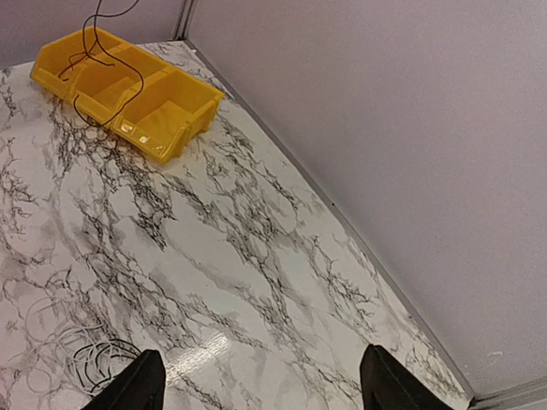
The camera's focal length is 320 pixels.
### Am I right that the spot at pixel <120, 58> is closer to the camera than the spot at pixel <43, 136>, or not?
No.

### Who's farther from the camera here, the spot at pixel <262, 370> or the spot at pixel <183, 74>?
The spot at pixel <183, 74>.

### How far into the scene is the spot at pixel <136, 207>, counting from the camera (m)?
0.453m.

